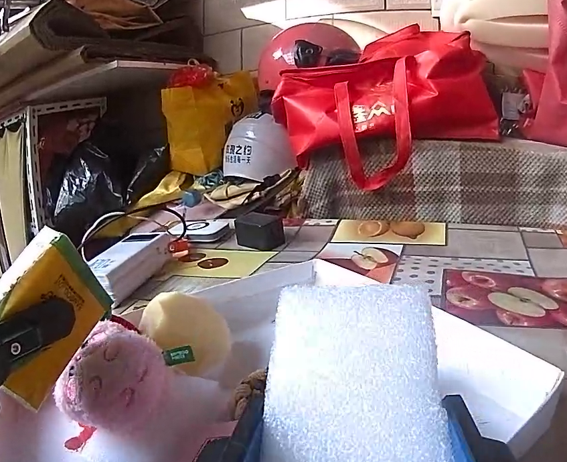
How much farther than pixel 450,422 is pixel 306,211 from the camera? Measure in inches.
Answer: 28.1
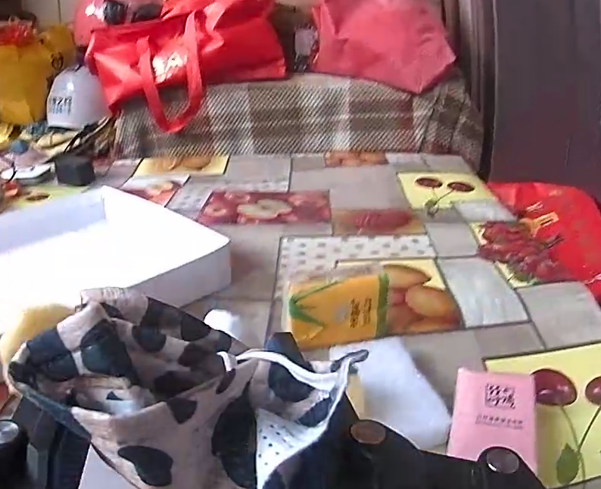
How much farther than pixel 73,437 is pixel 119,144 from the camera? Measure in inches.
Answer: 33.7
